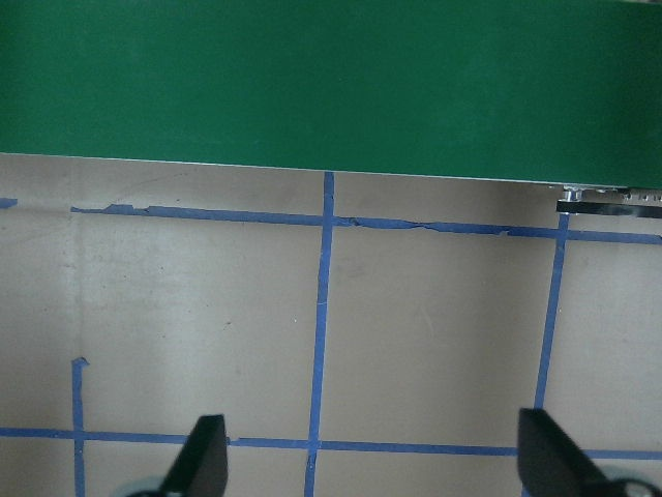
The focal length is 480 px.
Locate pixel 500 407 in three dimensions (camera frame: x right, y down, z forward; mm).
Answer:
(177, 172, 514)

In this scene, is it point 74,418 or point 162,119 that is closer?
point 162,119

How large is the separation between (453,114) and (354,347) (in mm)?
250

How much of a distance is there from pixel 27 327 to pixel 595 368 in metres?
0.593

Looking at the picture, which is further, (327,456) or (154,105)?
(327,456)

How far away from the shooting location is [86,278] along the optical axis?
0.479 meters

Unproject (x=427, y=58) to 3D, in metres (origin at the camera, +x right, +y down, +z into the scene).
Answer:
(0.076, -0.155, 0.391)

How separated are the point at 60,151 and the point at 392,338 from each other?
1.146 feet

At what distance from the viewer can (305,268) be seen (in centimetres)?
48.5

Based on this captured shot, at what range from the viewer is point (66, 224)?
47.1 cm

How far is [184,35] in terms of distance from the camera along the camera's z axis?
0.382 m

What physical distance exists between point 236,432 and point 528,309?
333 millimetres

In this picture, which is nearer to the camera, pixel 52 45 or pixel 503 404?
pixel 52 45

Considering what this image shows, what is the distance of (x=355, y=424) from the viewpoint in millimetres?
511

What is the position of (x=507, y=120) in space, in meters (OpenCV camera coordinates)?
(0.144, -0.106, 0.400)

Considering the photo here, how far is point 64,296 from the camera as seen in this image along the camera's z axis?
1.579 feet

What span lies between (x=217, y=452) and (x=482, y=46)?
373 mm

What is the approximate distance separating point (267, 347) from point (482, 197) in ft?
0.877

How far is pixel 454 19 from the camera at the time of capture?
38.8 cm

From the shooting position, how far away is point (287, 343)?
1.626 ft

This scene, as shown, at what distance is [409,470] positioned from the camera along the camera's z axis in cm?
52.0
